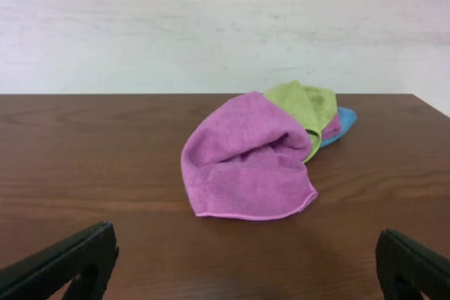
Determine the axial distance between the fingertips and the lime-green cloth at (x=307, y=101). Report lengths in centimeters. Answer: 35.5 centimeters
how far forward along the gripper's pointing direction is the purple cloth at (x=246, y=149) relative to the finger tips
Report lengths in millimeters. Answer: 247 millimeters
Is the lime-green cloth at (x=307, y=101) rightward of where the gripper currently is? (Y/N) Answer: Y
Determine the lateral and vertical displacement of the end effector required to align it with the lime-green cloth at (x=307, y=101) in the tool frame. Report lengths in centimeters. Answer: 9.8 centimeters to the right and 3.9 centimeters down
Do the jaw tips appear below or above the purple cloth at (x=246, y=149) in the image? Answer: below
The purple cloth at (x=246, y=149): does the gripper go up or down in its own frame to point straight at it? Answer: down
